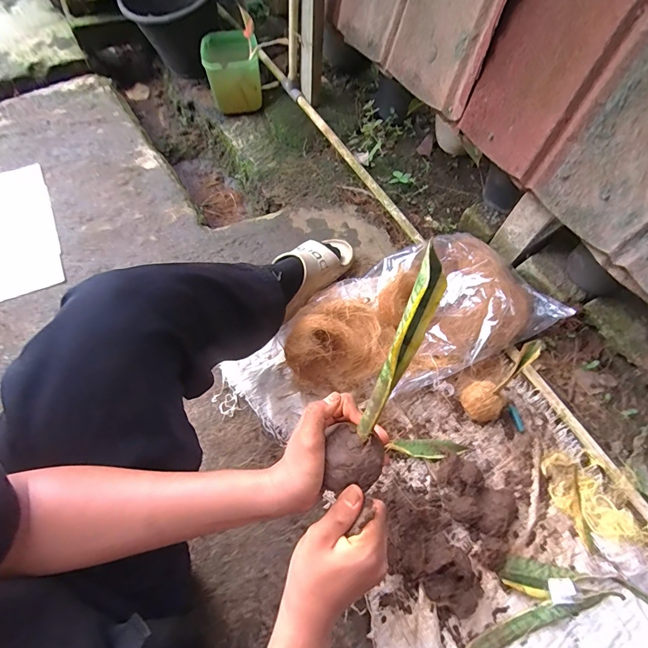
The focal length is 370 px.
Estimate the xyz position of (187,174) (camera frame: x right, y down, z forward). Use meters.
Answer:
(-0.448, -0.488, 1.218)

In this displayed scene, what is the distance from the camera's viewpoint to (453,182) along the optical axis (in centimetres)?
107.2

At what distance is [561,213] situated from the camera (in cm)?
64.7

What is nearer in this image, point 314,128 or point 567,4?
point 567,4

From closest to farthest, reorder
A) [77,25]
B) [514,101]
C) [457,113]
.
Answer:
[514,101] → [457,113] → [77,25]

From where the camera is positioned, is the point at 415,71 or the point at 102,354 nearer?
the point at 102,354

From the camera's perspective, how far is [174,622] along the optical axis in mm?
374

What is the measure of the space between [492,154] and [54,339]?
77.7cm

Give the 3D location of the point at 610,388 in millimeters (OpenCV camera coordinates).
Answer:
(599, 134, 777)

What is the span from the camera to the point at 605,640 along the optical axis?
589 millimetres

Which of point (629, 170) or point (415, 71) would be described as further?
point (415, 71)

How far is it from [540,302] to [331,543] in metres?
0.71

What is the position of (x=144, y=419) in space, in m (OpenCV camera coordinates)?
(-0.233, 0.124, 0.483)

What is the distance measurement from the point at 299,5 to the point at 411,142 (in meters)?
0.46

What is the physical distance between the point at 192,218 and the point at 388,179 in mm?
542

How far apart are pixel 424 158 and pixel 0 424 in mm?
1128

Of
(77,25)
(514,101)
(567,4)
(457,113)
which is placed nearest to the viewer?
(567,4)

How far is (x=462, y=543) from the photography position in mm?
637

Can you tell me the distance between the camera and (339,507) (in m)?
0.33

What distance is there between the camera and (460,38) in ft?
2.19

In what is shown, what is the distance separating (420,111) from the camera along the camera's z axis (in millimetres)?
1194

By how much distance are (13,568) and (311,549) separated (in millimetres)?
232

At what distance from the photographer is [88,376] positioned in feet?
1.38
